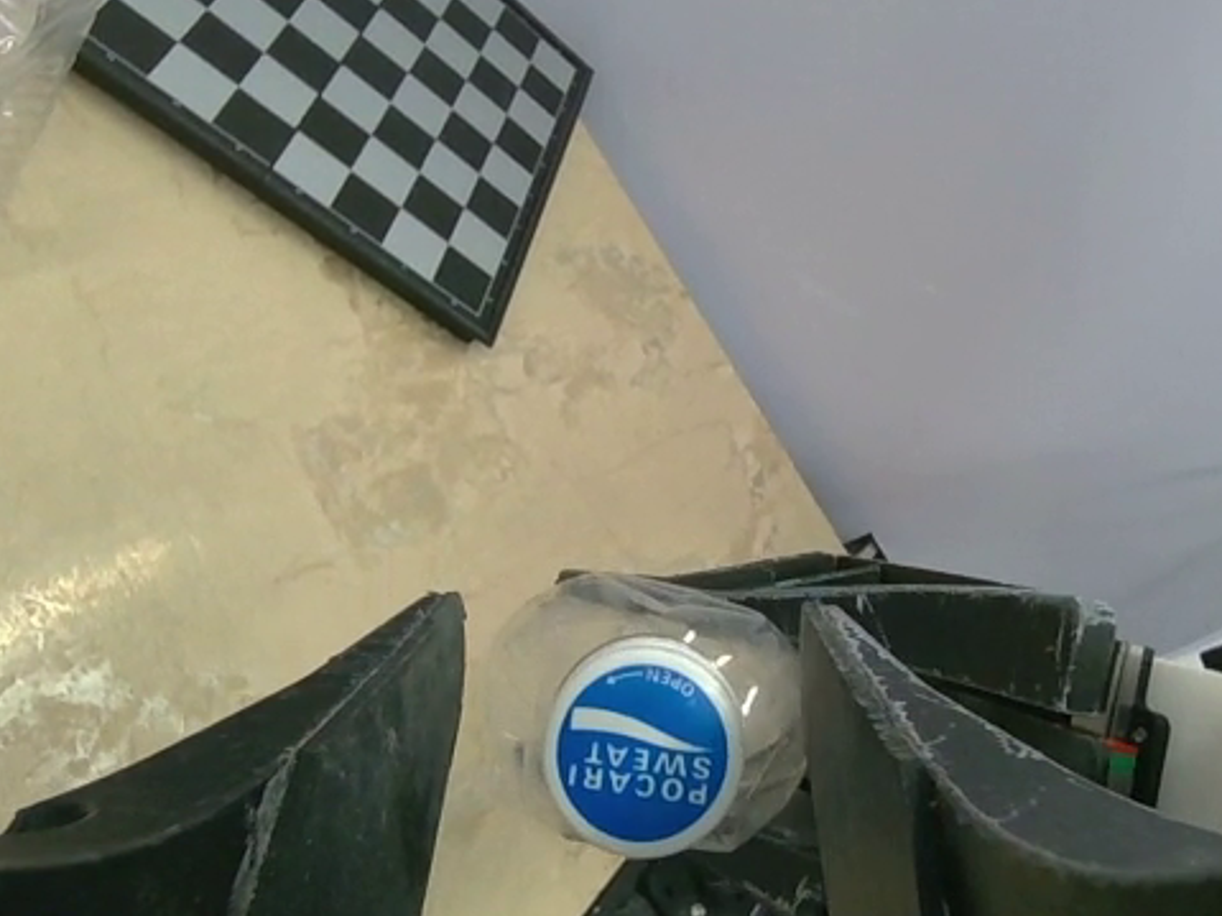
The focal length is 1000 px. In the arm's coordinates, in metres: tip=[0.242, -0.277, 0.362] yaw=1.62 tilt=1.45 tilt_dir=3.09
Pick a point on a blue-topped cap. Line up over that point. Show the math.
Blue-topped cap: pixel (646, 743)
Going straight down, the gripper lands at: (29, 896)
Offset right in the image ≈ 0.004 m
Offset up in the image ≈ -0.018 m, ignoring height (the point only appears above the landing spot because of the viewpoint)
Image right, in the arm's axes = (cos(yaw), sin(yaw)) = (cos(1.62), sin(1.62)) = (-0.049, 0.999)
Image up, in the arm's axes = (-sin(yaw), cos(yaw)) = (-0.999, -0.049)
Move = offset right · image right + offset up · image up = 0.004 · (-0.049, 0.999) + (-0.018) · (-0.999, -0.049) = (0.018, 0.005) m
Target = tip + move = (0.242, -0.277) + (0.018, 0.005) = (0.260, -0.272) m
Distance to move = √(0.018² + 0.005²) = 0.019 m
Lined up to begin with (within 0.02 m)? 0.019 < 0.02, so yes
